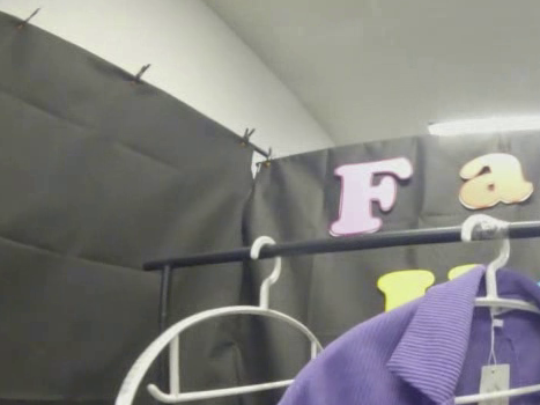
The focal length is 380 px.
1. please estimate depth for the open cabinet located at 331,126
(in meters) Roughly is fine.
Open cabinet not found
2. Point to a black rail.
400,240
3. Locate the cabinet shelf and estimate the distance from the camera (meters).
Not in this picture
